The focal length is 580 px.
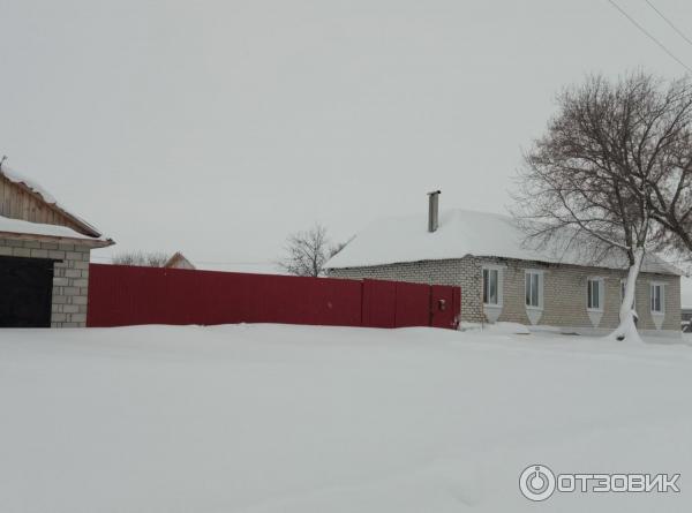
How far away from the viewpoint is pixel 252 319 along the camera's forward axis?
15672 mm

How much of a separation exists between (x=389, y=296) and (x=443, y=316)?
102 inches

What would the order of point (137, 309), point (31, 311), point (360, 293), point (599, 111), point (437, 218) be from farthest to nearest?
point (437, 218) > point (599, 111) > point (360, 293) > point (137, 309) > point (31, 311)

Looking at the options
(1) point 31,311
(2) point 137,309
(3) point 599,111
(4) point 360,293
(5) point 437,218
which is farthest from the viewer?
(5) point 437,218

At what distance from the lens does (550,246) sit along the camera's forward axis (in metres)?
26.2

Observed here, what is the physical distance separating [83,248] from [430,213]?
16910 mm

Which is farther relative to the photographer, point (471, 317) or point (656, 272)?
point (656, 272)

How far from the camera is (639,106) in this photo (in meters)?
21.0

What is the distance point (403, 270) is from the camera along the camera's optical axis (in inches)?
1026

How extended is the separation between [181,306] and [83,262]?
3020 millimetres

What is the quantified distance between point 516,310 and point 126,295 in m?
15.9

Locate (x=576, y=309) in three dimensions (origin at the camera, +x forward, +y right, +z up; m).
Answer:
(26.02, 10.37, -2.39)

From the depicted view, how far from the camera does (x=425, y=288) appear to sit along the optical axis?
1953 centimetres

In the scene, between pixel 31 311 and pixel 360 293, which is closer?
pixel 31 311

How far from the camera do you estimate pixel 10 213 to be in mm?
11203

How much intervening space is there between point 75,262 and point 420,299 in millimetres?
11077

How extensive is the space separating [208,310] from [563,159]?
1469 centimetres

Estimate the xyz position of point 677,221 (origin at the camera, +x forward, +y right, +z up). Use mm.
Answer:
(21047, 12092, 1262)

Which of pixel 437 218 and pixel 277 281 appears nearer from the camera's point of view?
pixel 277 281

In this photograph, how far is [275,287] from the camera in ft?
53.1

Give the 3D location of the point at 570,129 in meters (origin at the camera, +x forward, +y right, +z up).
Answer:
(21.92, 8.52, 4.82)

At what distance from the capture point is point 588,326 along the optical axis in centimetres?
2644

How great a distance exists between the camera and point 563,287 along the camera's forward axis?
84.0 feet
